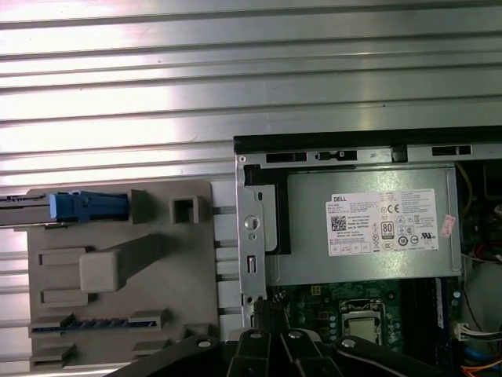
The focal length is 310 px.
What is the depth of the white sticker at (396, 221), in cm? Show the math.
True size ≈ 7.7 cm
Edge pixels: (327, 225), (436, 219)
Size in the image = √((436 - 327)² + (225 - 219)²) = 109 px
Distance from the camera = focal length · true size / size in the image = 310 · 7.7 / 109 = 21.9 cm
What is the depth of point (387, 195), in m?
0.21
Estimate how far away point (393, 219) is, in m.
0.21
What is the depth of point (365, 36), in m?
0.38
